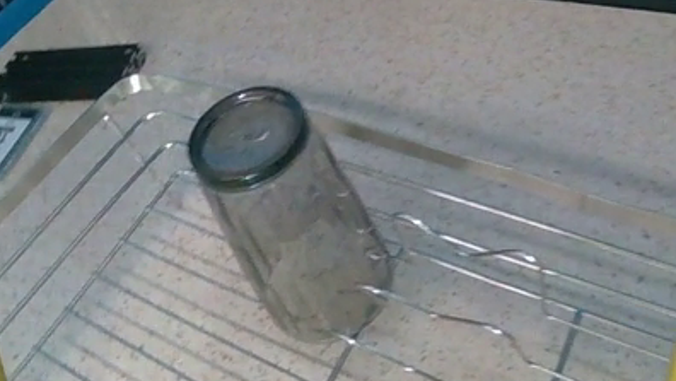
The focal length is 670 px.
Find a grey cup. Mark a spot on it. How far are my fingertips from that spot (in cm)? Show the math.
Where the fingertips would meet: pixel (333, 368), depth ~ 9.3 cm
Grey cup: pixel (287, 216), depth ~ 31.6 cm
Forward = object depth - fingertip depth = 31.6 - 9.3 = 22.3 cm
Right of the fingertips ~ -1.8 cm
Down from the fingertips ~ 1.1 cm
Distance = sqrt(forward**2 + right**2 + down**2) = sqrt(22.3**2 + (-1.8)**2 + 1.1**2) = 22.4 cm
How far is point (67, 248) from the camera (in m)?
0.52
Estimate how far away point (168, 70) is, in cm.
64.4
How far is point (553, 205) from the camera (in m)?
0.44
